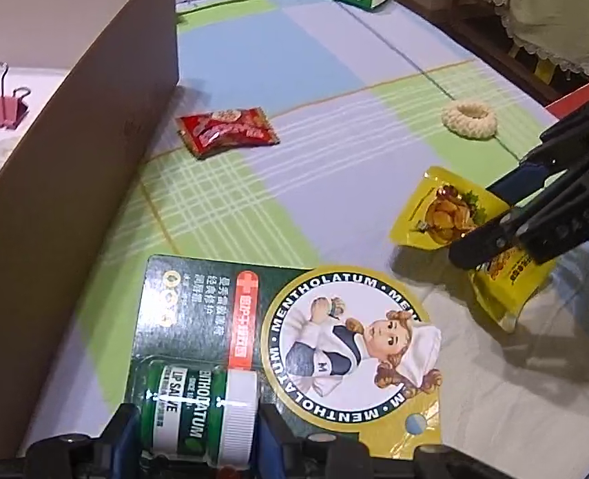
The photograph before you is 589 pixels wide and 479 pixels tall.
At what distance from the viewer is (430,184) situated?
1.025ft

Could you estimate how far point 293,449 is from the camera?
0.10 m

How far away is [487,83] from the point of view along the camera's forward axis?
488mm

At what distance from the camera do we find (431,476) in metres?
0.08

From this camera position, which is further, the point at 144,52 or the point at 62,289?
the point at 144,52

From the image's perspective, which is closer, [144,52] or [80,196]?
[80,196]

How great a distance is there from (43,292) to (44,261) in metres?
0.02

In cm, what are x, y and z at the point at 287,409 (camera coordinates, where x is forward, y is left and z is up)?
(16.2, 0.1, -5.5)

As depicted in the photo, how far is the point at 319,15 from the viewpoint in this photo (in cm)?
53.2

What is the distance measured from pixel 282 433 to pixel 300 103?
34.2 cm

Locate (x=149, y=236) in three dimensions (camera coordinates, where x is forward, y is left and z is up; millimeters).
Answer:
(315, 91, 3)

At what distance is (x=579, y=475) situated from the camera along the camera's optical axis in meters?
0.24

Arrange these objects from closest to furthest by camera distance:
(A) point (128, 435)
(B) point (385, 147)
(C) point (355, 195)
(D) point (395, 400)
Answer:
1. (A) point (128, 435)
2. (D) point (395, 400)
3. (C) point (355, 195)
4. (B) point (385, 147)

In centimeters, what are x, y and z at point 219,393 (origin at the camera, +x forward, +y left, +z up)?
(13.6, 2.0, -4.2)

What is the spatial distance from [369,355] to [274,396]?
3.6 centimetres

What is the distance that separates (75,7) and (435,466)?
0.41 metres

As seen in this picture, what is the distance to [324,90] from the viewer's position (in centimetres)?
43.6

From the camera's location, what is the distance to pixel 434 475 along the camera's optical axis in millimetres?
83

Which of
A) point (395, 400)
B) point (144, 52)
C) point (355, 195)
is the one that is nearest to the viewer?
point (395, 400)

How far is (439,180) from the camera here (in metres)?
0.31

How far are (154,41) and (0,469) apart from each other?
1.028ft

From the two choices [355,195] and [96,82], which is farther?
[355,195]

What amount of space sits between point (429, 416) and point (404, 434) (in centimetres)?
1.1
